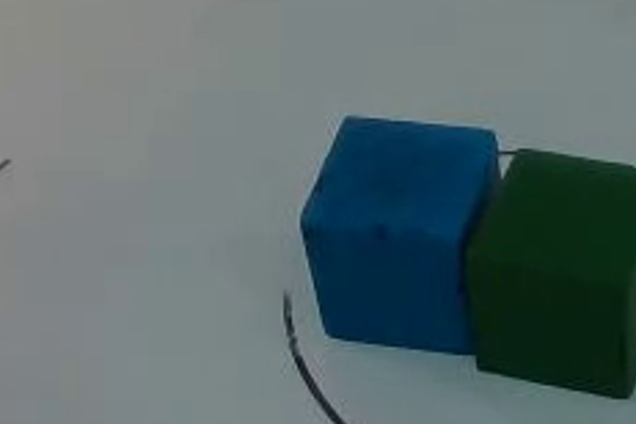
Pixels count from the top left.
In this image, the depth of the green cube seen at (574, 246) is roughly 47.5 cm.
The estimated width of the blue cube seen at (400, 191) is 4.9 cm.
The blue cube seen at (400, 191) lies at roughly 49.3 cm from the camera.
